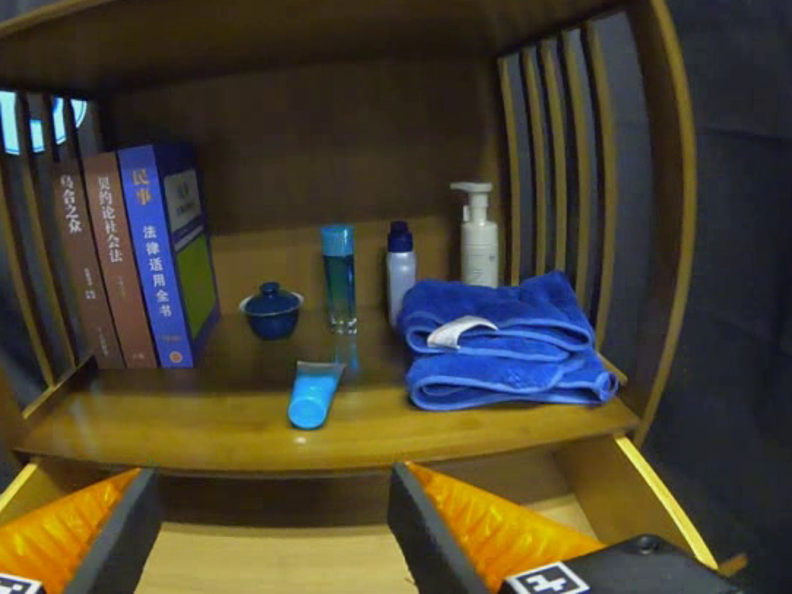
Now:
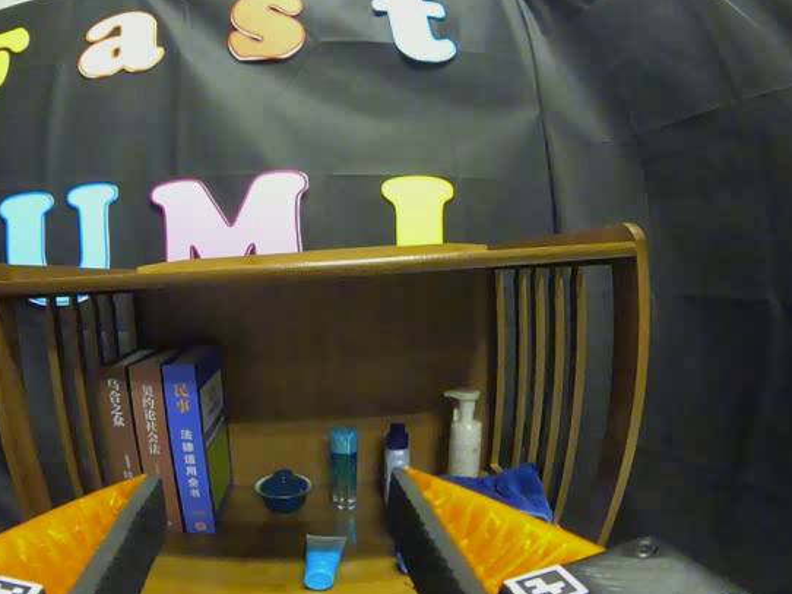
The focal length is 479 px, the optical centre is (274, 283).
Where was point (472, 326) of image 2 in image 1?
[477, 116]
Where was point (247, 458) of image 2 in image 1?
[230, 278]
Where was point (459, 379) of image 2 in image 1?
[467, 171]
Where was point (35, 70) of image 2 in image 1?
out of view
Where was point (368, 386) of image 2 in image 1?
[364, 189]
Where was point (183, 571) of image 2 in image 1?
[152, 412]
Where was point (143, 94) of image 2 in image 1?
out of view
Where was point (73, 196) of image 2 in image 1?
hidden
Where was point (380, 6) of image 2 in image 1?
out of view
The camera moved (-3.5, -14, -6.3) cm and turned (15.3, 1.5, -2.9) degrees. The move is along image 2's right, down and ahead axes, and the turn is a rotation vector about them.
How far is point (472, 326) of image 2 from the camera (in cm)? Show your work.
Match in image 1: (477, 116)
Lens distortion: too large to triangulate
Depth by eye ~ 66.5 cm
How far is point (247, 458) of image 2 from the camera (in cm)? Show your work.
Match in image 1: (230, 278)
Lens distortion: too large to triangulate
Depth by eye ~ 69.3 cm
